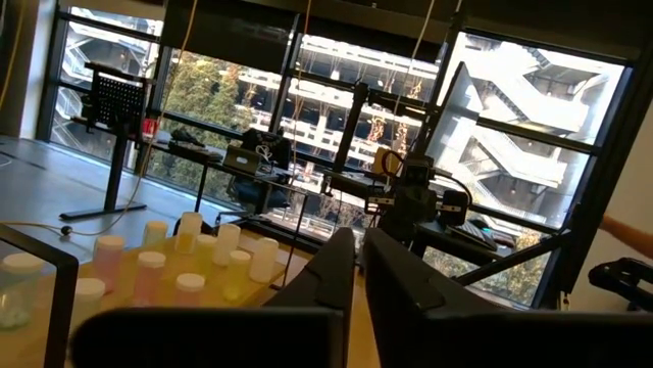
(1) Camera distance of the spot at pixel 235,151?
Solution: Approximately 83.1 in
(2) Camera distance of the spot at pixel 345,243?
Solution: Approximately 3.5 in
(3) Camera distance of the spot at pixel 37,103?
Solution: Approximately 158.1 in
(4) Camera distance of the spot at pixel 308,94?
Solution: Approximately 128.5 in
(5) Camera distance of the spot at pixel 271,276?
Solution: Approximately 20.9 in
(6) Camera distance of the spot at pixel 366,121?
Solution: Approximately 116.9 in
